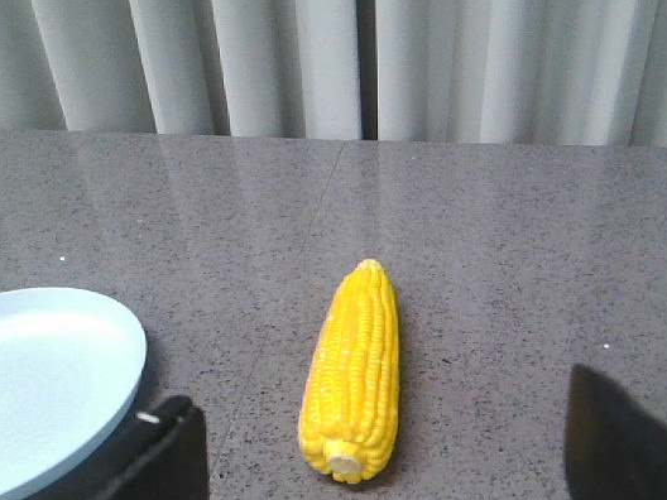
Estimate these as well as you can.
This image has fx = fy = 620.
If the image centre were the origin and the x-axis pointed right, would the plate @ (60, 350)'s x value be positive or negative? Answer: negative
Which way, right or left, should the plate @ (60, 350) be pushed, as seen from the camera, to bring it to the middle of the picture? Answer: right
